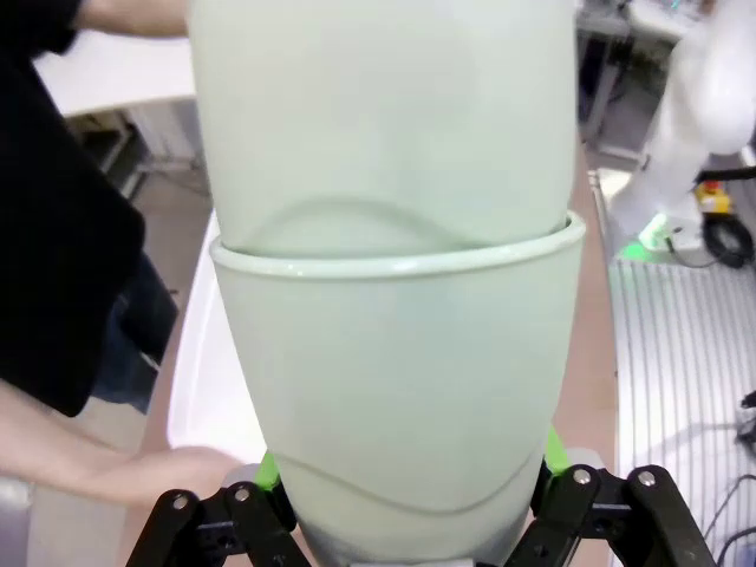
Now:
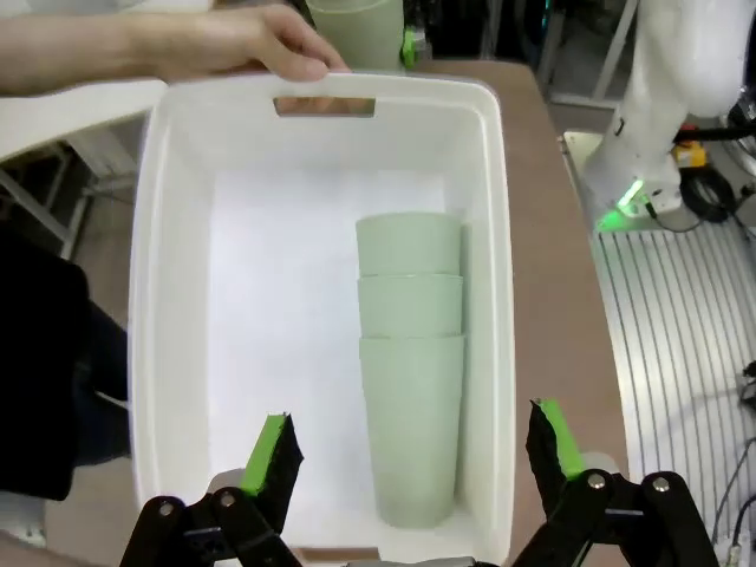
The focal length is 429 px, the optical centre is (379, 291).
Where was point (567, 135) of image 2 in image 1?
[600, 171]
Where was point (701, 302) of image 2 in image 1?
[708, 338]
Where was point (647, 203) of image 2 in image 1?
[667, 238]
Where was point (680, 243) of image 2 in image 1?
[696, 281]
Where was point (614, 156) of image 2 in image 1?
[640, 191]
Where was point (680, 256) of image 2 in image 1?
[694, 293]
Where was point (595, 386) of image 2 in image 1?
[594, 382]
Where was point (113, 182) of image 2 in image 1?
[168, 163]
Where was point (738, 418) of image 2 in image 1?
[734, 453]
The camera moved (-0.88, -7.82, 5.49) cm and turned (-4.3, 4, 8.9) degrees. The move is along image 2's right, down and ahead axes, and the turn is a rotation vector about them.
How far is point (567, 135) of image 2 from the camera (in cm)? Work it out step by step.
In image 1: (600, 171)
Lens distortion: too large to triangulate
Depth by eye ≈ 80.9 cm
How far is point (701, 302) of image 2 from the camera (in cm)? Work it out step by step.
In image 1: (708, 338)
Lens distortion: too large to triangulate
Depth by eye ≈ 64.7 cm
